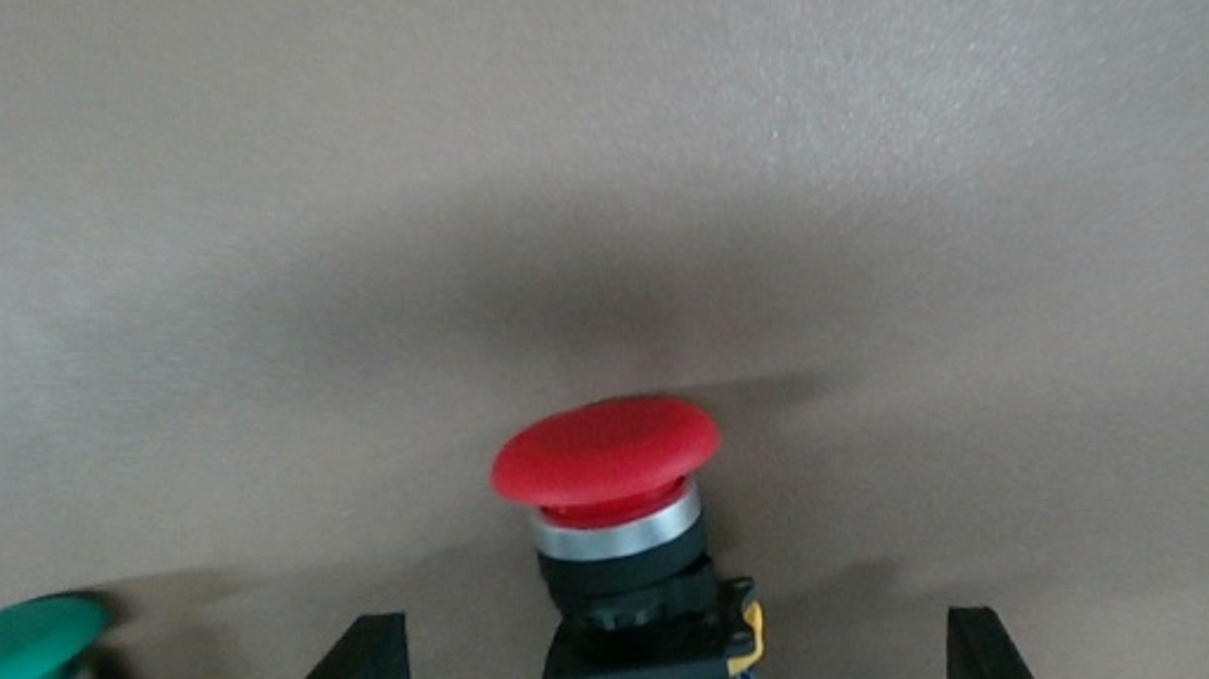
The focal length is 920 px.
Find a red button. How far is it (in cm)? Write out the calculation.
Pixel: (599, 467)
Opposite edges: (497, 491), (718, 436)
Apparent size = √((718 - 497)² + (491 - 436)²) = 228 px
True size ≈ 4.0 cm
Distance = focal length × true size / apparent size = 920 × 4.0 / 228 = 16.1 cm
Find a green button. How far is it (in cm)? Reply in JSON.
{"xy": [31, 639], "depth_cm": 17.3}
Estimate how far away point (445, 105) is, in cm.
17.3
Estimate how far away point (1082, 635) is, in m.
0.183
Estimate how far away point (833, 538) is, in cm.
18.2
